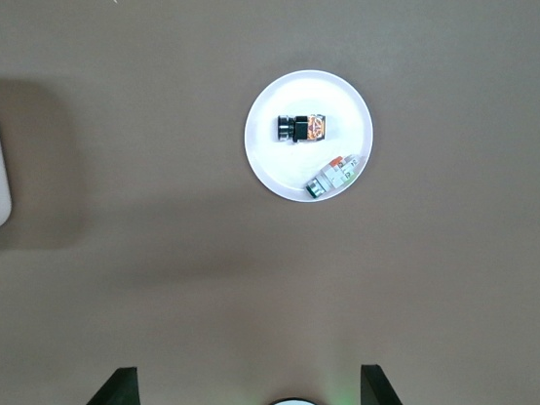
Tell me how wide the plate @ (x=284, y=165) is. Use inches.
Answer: 7.3 inches
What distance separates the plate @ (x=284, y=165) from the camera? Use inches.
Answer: 22.3 inches
